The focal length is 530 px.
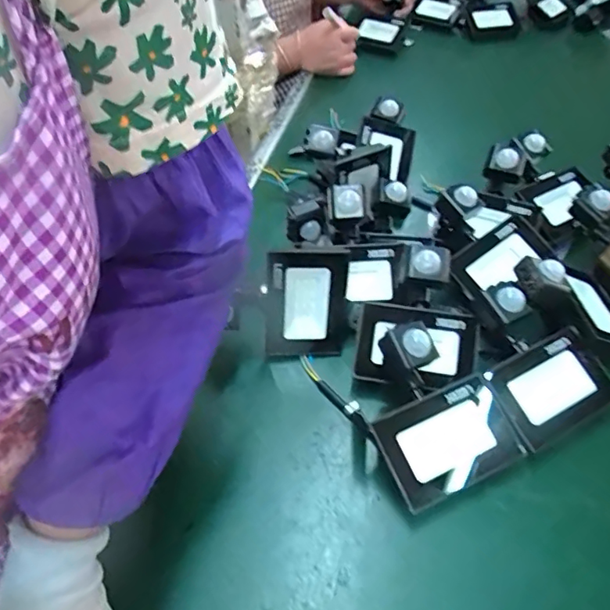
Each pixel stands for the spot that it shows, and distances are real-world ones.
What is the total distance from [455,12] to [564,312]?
85.6cm

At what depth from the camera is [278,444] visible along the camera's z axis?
452mm

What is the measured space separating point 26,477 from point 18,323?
5.86 inches

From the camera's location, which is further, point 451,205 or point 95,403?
point 451,205

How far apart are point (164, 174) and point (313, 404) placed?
27.2cm

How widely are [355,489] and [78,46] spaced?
1.176 feet

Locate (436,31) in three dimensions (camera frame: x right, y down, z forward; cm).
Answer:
(26.3, -54.6, 105.5)

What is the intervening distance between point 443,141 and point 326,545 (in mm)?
1011

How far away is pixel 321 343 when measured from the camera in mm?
512

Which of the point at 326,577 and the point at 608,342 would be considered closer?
the point at 326,577

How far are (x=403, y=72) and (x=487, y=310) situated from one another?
82.7cm

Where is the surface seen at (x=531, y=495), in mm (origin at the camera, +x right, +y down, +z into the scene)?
(178, 150, 415)

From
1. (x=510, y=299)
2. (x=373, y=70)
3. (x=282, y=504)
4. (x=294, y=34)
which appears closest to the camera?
(x=282, y=504)

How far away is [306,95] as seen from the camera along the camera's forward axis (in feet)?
3.079

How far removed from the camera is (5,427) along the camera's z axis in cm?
27.8

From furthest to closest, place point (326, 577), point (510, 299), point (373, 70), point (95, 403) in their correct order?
point (373, 70), point (510, 299), point (326, 577), point (95, 403)

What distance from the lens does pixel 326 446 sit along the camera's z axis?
0.449 meters

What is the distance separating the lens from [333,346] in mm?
517

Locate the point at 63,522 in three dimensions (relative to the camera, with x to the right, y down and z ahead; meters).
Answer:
(-0.130, 0.117, 0.285)

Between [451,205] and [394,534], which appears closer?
[394,534]

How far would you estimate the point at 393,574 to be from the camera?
38.2 cm

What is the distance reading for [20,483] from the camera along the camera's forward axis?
0.289m

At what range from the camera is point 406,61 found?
3.643 ft
